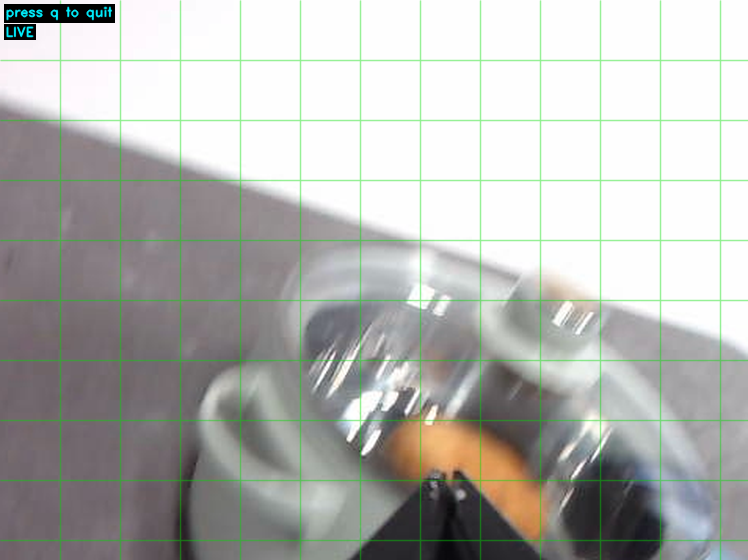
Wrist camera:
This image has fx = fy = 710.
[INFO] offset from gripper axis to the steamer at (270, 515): left: 7.0 cm, down: 8.9 cm
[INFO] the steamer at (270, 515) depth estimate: 28.4 cm
